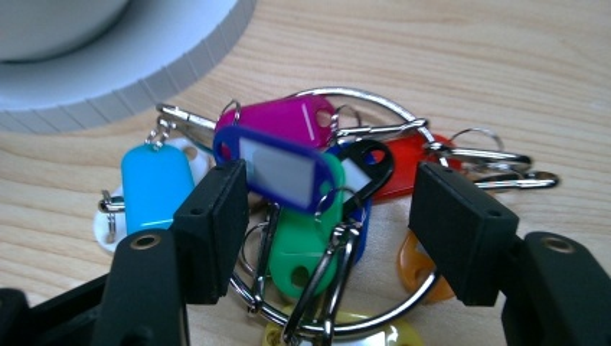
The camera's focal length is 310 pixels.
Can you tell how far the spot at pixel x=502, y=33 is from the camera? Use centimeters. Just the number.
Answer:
14.9
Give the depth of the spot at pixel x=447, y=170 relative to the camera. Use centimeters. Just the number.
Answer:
8.3
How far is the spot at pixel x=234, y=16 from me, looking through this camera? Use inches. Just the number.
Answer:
5.5
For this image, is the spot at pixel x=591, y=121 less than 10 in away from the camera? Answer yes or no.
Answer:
Yes
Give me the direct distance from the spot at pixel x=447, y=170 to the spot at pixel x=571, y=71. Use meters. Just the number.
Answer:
0.108
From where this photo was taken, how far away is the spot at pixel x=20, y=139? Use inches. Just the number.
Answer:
5.0
